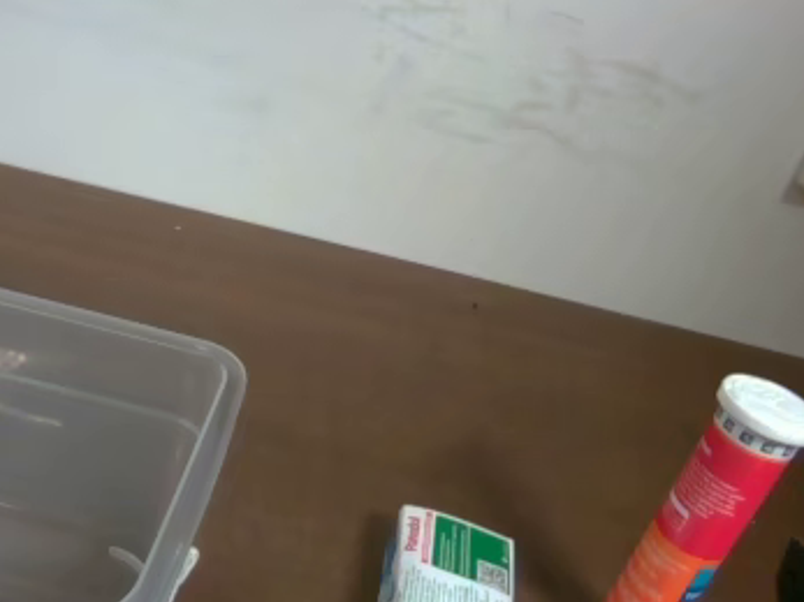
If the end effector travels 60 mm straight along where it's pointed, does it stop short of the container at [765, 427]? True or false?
true
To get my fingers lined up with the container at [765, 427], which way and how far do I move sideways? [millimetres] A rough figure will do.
right by 132 mm
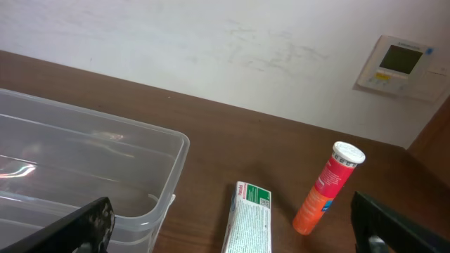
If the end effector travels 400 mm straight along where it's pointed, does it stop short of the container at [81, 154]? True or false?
false
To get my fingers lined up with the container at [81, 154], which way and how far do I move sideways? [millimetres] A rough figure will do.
left by 182 mm
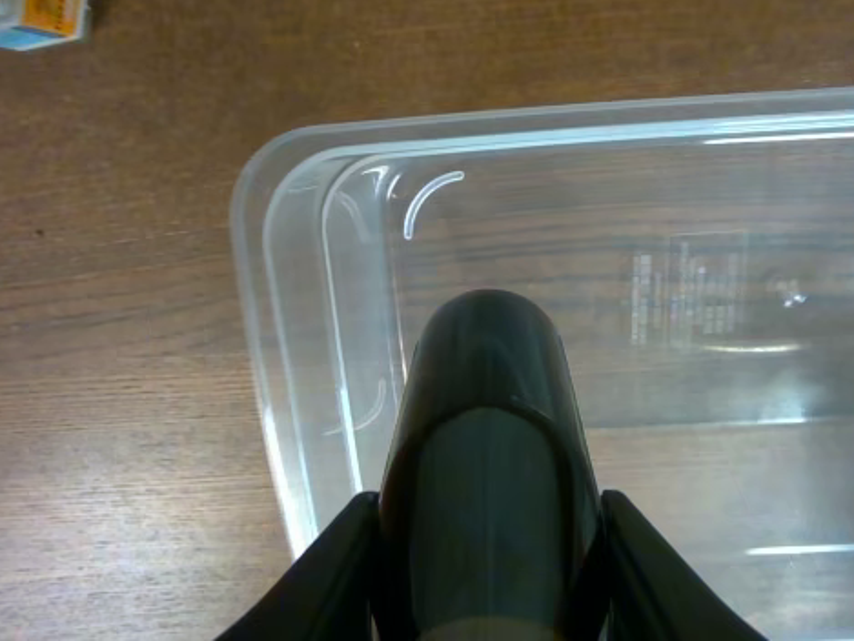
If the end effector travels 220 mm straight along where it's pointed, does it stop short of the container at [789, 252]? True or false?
false
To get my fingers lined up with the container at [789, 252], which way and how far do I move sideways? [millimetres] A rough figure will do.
right by 108 mm
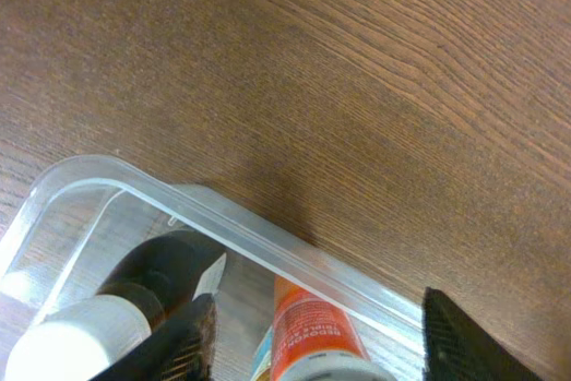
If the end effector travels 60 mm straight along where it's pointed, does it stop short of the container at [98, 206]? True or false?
true
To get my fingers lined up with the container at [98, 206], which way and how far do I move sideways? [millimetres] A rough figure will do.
left by 119 mm
